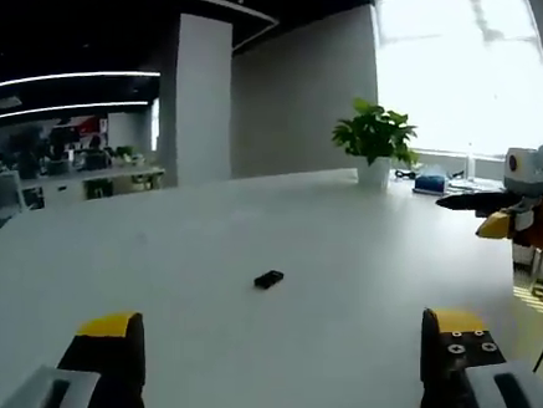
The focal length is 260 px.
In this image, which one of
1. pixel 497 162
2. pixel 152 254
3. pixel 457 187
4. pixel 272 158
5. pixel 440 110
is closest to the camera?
pixel 152 254

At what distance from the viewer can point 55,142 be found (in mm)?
3822

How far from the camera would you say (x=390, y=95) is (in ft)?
7.332

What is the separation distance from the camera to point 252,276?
33.7 centimetres

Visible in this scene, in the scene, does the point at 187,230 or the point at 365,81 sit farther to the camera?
the point at 365,81

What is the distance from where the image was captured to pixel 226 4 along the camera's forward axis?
2.379 meters

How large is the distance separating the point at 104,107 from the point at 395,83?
220.61 inches

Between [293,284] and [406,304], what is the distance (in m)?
0.139

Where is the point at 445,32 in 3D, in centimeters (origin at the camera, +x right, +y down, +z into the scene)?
(157.7, -152.9, 161.5)

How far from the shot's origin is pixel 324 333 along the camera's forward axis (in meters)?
0.221

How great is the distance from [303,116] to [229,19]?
1706 millimetres

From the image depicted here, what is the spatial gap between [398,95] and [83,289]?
105.07 inches

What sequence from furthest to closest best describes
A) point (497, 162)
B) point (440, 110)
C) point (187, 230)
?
point (440, 110)
point (497, 162)
point (187, 230)

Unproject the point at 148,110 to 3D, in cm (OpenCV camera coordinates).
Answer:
(-266.5, -199.6, 498.9)

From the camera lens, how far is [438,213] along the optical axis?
59.5 cm

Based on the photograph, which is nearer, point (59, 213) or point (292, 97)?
point (59, 213)

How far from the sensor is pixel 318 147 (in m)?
2.950

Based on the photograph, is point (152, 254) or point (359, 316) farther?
point (152, 254)

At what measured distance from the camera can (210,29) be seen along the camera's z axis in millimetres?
2750

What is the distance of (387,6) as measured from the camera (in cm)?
196.1

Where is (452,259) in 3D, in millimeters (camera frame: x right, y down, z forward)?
(284, 90, 336)

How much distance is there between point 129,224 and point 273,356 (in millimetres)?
493

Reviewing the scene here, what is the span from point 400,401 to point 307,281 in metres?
0.199
